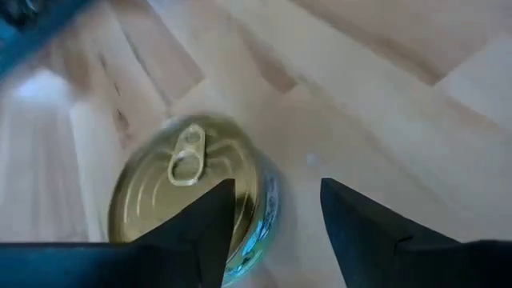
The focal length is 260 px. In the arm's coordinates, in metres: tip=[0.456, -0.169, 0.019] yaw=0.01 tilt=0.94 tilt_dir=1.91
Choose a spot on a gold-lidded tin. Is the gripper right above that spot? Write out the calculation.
Gold-lidded tin: at (200, 152)
Spot straight below the gripper: (299, 208)
Error right in the picture ≈ -0.040 m
Error up in the picture ≈ 0.023 m
Picture right, in the arm's axes = (cos(yaw), sin(yaw)) = (cos(0.01), sin(0.01)) = (1.000, 0.010)
Picture up, in the arm's axes = (-sin(yaw), cos(yaw)) = (-0.010, 1.000)
Move = error right * picture right + error up * picture up = -0.040 * (1.000, 0.010) + 0.023 * (-0.010, 1.000) = (-0.040, 0.023) m
Goal = tip + move = (0.456, -0.169) + (-0.040, 0.023) = (0.416, -0.146) m
Distance to move = sqrt((-0.040)^2 + 0.023^2) = 0.046 m
Lined up (within 0.02 m)? 0.046 >= 0.02, so no
